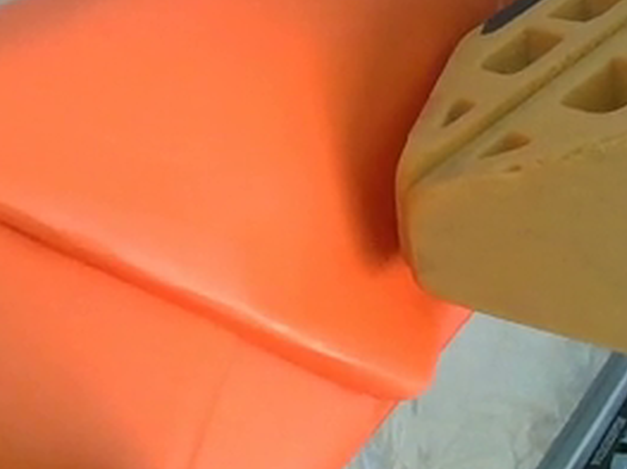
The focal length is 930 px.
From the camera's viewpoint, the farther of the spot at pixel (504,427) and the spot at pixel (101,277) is the spot at pixel (504,427).
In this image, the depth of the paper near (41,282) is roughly 9 cm.
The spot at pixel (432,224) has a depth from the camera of 12 cm.
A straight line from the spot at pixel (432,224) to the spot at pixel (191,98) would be 3 cm long.
